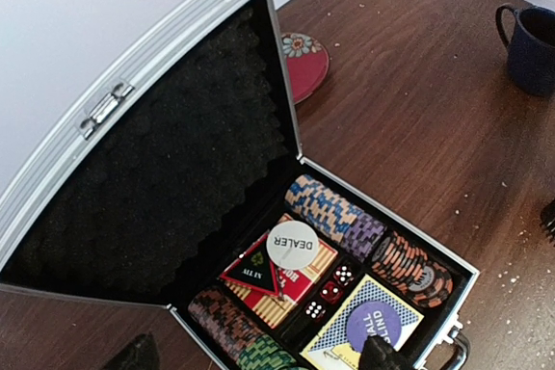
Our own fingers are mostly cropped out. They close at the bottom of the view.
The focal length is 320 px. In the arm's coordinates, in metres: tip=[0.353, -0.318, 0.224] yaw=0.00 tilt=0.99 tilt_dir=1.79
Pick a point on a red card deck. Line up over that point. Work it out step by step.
Red card deck: at (266, 298)
Going straight down, the gripper lands at: (325, 357)
Gap right in the image ~ -0.051 m
Gap up in the image ~ 0.056 m
Image right, in the arm's axes = (cos(yaw), sin(yaw)) = (cos(0.00), sin(0.00)) = (1.000, 0.000)
Image up, in the arm's axes = (-sin(yaw), cos(yaw)) = (0.000, 1.000)
Move = gap right * image right + gap up * image up = -0.051 * (1.000, 0.000) + 0.056 * (0.000, 1.000) = (-0.051, 0.056) m
Target = tip + move = (0.353, -0.318) + (-0.051, 0.056) = (0.302, -0.262) m
Distance to move = sqrt((-0.051)**2 + 0.056**2) = 0.076 m
Lined up before moving (within 0.02 m)? 0.076 >= 0.02, so no
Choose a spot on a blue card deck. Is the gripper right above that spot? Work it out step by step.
Blue card deck: at (348, 346)
Going straight down, the gripper lands at: (325, 357)
Gap right in the image ~ 0.019 m
Gap up in the image ~ 0.008 m
Image right, in the arm's axes = (cos(yaw), sin(yaw)) = (cos(0.00), sin(0.00)) = (1.000, 0.000)
Image up, in the arm's axes = (-sin(yaw), cos(yaw)) = (0.000, 1.000)
Move = gap right * image right + gap up * image up = 0.019 * (1.000, 0.000) + 0.008 * (0.000, 1.000) = (0.019, 0.008) m
Target = tip + move = (0.353, -0.318) + (0.019, 0.008) = (0.372, -0.310) m
Distance to move = sqrt(0.019**2 + 0.008**2) = 0.021 m
Lined up (within 0.02 m)? 0.021 >= 0.02, so no
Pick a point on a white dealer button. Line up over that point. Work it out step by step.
White dealer button: at (291, 242)
Going straight down, the gripper lands at: (325, 357)
Gap right in the image ~ -0.024 m
Gap up in the image ~ 0.103 m
Image right, in the arm's axes = (cos(yaw), sin(yaw)) = (cos(0.00), sin(0.00)) = (1.000, 0.000)
Image up, in the arm's axes = (-sin(yaw), cos(yaw)) = (0.000, 1.000)
Move = gap right * image right + gap up * image up = -0.024 * (1.000, 0.000) + 0.103 * (0.000, 1.000) = (-0.024, 0.103) m
Target = tip + move = (0.353, -0.318) + (-0.024, 0.103) = (0.329, -0.215) m
Distance to move = sqrt((-0.024)**2 + 0.103**2) = 0.106 m
Lined up before moving (within 0.02 m)? 0.106 >= 0.02, so no
